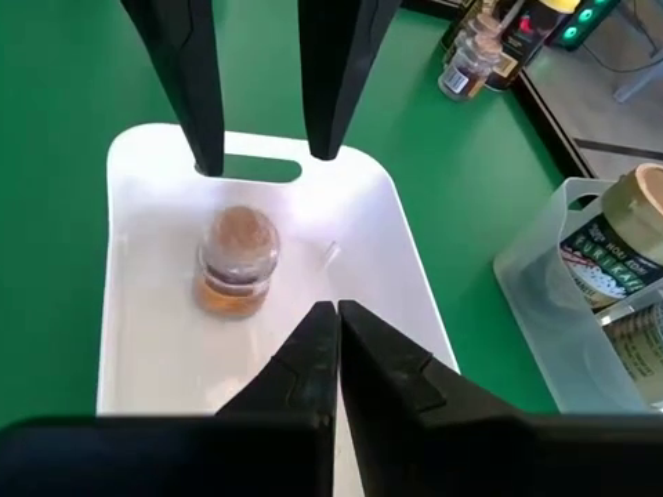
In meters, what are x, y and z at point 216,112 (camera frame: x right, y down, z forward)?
(-0.031, -0.037, 0.119)

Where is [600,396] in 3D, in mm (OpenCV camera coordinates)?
(155, 86, 275)

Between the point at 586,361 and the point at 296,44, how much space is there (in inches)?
13.94

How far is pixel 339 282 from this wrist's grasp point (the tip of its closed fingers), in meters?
0.169

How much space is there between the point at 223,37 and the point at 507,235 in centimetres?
30.0

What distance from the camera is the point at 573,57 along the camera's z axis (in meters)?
3.036

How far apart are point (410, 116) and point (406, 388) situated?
399mm

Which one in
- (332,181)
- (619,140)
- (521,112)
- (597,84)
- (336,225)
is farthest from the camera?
(597,84)

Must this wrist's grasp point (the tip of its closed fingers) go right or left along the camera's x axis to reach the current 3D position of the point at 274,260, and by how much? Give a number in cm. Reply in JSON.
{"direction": "left", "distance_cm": 2.8}

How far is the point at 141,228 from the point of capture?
23.6 cm

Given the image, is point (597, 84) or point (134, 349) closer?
point (134, 349)

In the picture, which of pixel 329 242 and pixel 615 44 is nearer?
pixel 329 242

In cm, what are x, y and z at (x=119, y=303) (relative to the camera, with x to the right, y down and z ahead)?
(-11.0, 2.8, 22.3)

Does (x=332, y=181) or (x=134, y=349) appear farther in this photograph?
(x=332, y=181)

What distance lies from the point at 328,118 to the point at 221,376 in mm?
146

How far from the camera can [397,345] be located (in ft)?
0.263

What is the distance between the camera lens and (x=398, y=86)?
0.455 m

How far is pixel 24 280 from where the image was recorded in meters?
0.215

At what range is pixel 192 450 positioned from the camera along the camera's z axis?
0.035 metres

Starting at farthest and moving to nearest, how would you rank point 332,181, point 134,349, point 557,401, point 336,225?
point 557,401 > point 336,225 > point 332,181 > point 134,349

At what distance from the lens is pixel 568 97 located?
2655mm

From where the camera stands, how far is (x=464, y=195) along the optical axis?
394 millimetres

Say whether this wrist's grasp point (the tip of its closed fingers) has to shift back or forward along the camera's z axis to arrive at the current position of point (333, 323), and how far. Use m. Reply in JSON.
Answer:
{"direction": "back", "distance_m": 0.019}

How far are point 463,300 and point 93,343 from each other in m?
0.238

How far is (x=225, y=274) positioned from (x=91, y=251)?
8.8 centimetres

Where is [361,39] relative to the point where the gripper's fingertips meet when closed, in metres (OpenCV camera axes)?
(0.009, -0.080, 0.025)

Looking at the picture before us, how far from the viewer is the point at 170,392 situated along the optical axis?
21.3 centimetres
